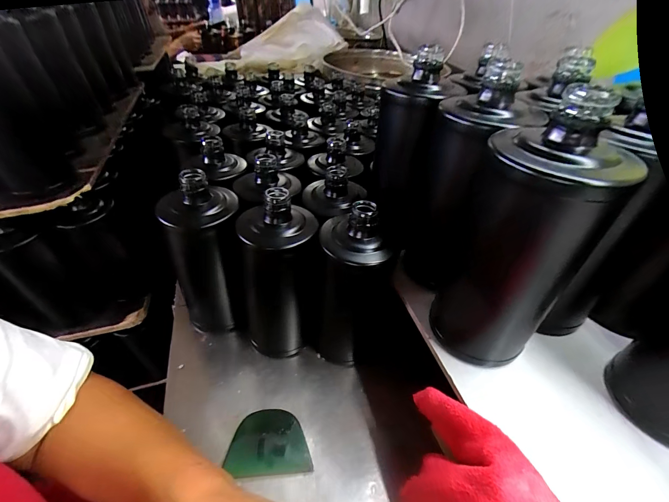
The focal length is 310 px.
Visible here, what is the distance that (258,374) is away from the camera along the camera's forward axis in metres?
0.36

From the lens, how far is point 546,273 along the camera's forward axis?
0.665ft

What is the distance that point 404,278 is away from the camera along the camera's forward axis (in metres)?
0.33

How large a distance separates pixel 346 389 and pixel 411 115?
0.30 metres

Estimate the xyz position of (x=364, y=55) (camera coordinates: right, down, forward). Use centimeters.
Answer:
(9.9, -63.8, 102.3)

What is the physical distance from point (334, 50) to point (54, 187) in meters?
0.79

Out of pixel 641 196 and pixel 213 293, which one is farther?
pixel 213 293

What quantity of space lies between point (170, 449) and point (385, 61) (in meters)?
1.10

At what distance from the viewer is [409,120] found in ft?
0.96

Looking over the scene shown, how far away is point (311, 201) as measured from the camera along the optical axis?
35.4 centimetres

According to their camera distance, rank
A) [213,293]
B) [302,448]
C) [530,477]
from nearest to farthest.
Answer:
[530,477], [302,448], [213,293]

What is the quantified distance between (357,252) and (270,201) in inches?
3.67

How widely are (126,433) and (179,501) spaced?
0.262 feet

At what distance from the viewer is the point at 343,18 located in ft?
2.48

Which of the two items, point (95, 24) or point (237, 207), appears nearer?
point (237, 207)

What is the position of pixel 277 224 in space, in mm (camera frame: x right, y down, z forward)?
(-53, -24, 291)

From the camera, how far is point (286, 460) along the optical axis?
11.50 inches

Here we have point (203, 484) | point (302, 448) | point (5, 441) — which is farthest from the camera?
point (302, 448)

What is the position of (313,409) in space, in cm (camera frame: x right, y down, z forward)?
(-2.3, 16.8, 33.4)

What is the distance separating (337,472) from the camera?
0.961ft

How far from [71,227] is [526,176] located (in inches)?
21.27

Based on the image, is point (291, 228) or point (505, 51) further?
point (505, 51)

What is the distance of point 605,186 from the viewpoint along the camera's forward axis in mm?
158
